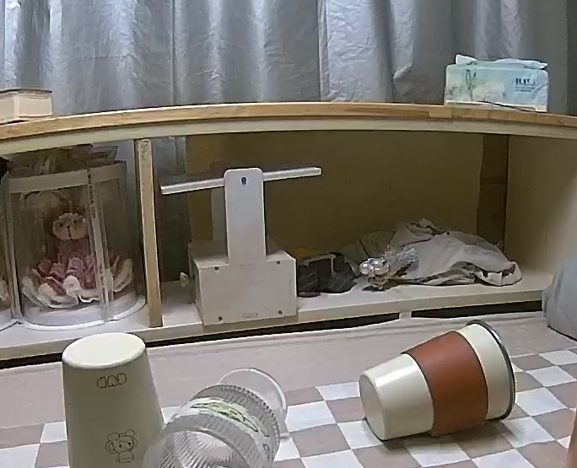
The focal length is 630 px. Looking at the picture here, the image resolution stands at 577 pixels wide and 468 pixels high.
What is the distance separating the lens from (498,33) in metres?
1.173

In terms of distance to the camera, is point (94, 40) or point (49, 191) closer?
point (49, 191)

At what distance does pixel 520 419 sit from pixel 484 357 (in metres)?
0.079

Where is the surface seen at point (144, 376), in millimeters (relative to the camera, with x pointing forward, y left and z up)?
(380, 91, -87)

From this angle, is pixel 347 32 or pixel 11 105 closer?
pixel 11 105

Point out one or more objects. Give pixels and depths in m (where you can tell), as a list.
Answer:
- brown-sleeved white cup (438, 394): 0.428 m
- ribbed glass (212, 461)
- cream paper cup (109, 425): 0.362 m
- long wooden shelf (239, 121): 0.768 m

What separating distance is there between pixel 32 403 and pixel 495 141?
0.914 metres

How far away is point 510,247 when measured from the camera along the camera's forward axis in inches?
44.99

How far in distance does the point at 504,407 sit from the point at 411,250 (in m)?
0.527

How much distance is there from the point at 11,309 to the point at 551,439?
0.718 meters

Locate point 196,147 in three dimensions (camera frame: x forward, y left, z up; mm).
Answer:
(1013, 149, 143)

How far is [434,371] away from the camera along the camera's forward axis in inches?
17.08

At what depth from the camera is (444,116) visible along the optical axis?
830 mm

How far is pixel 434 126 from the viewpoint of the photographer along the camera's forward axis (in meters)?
0.835

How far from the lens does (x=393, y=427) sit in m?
0.430

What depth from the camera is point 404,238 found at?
0.974 metres

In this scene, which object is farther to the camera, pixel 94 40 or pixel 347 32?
pixel 347 32

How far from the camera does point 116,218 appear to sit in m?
0.822
